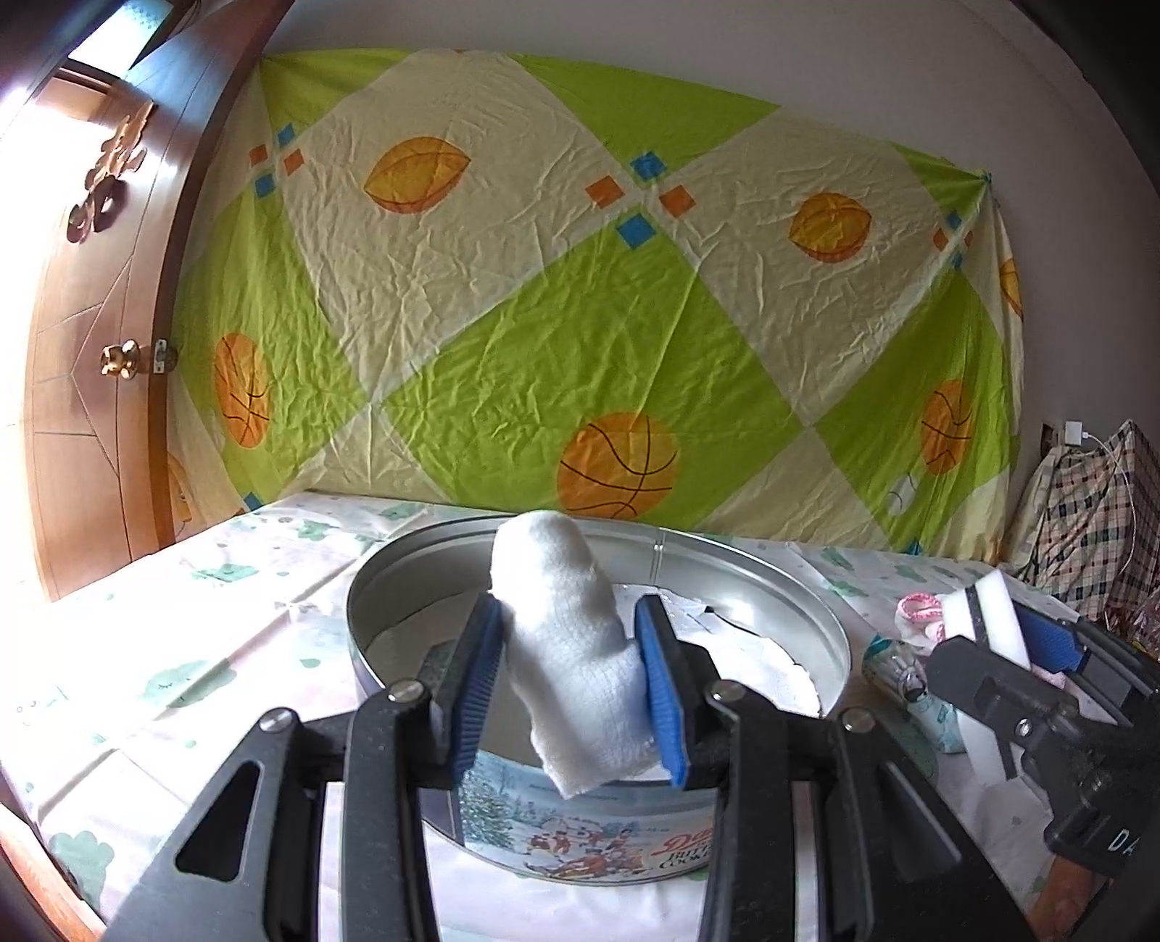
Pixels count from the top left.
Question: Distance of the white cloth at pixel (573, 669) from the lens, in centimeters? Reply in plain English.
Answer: The range from the camera to the white cloth at pixel (573, 669) is 10.1 centimeters.

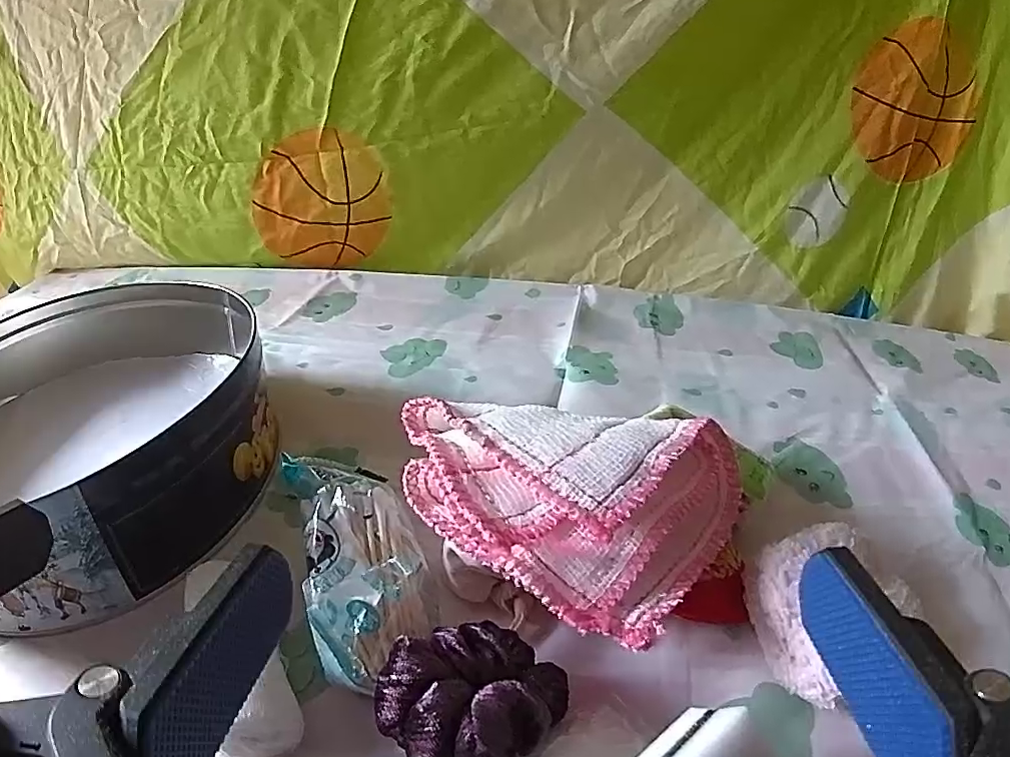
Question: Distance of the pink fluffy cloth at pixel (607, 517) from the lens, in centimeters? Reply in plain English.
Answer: The range from the camera to the pink fluffy cloth at pixel (607, 517) is 19.7 centimeters.

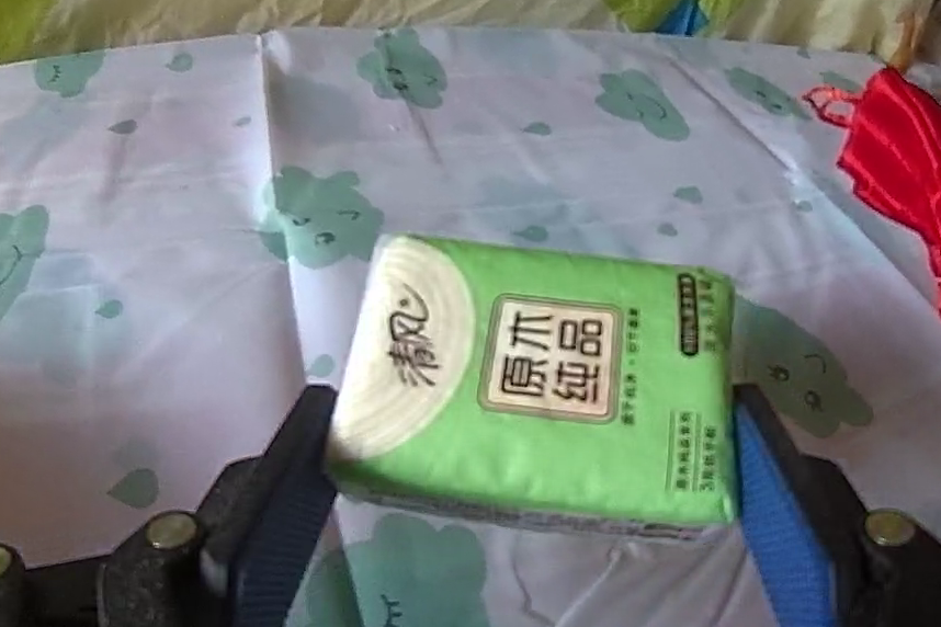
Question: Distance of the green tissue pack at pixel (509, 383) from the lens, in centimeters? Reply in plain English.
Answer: The range from the camera to the green tissue pack at pixel (509, 383) is 10.7 centimeters.

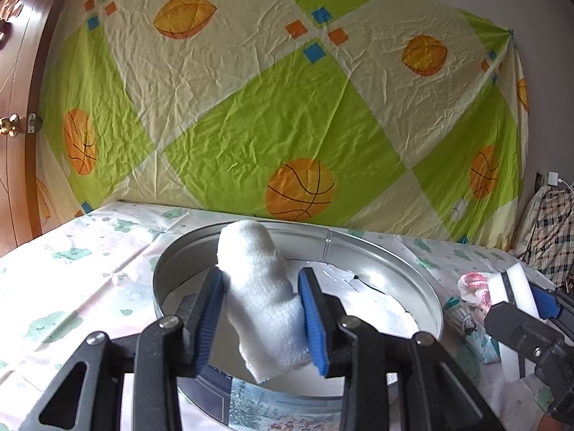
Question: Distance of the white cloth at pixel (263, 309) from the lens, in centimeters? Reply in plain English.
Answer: The range from the camera to the white cloth at pixel (263, 309) is 10.1 centimeters.

